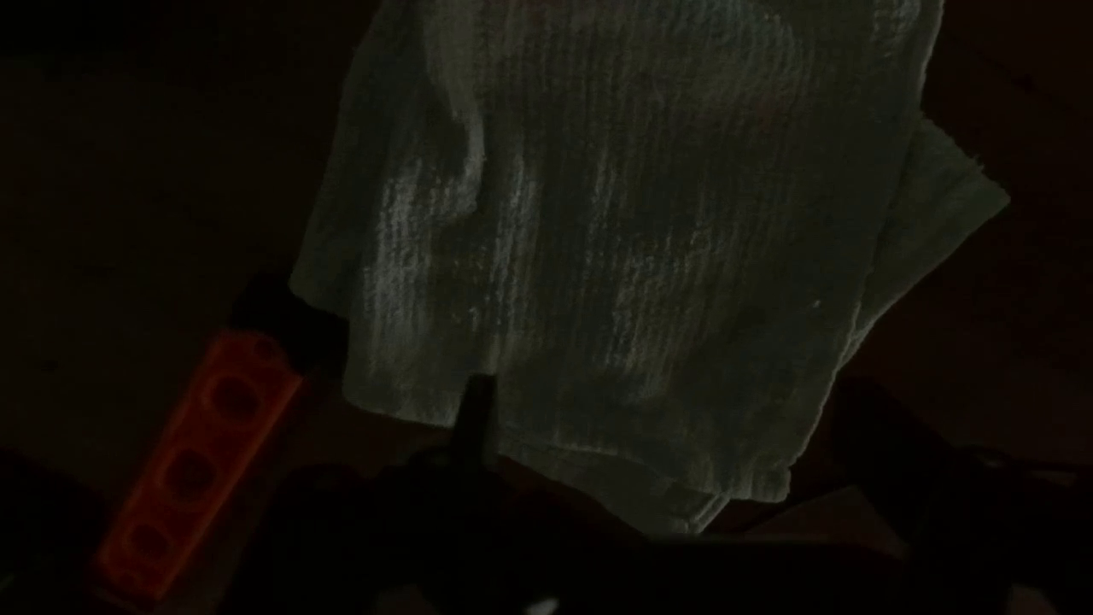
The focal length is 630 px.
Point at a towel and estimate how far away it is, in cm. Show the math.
Location: (646, 190)
Opposite edges: (295, 266), (933, 266)
Apparent size = 933 − 295 = 638 px
Actual size ≈ 25.0 cm
Depth = focal length × actual size / apparent size = 630 × 25.0 / 638 = 24.7 cm
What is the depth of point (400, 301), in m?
0.264
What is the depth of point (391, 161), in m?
0.236
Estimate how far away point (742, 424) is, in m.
0.262
